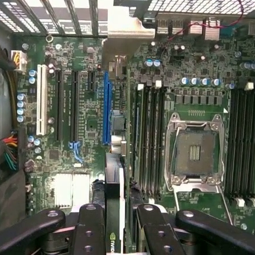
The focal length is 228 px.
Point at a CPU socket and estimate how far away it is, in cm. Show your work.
Location: (196, 151)
Edges: (193, 182), (195, 121)
Size in the image = sqrt((195 - 193)^2 + (182 - 121)^2) = 61 px
Physical size: about 7.9 cm
Distance from the camera = focal length * physical size / size in the image = 228 * 7.9 / 61 = 29.5 cm
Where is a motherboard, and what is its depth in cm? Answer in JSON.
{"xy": [75, 64], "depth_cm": 28.7}
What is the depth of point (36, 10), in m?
0.209
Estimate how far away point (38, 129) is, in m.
0.274
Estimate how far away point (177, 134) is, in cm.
29.2
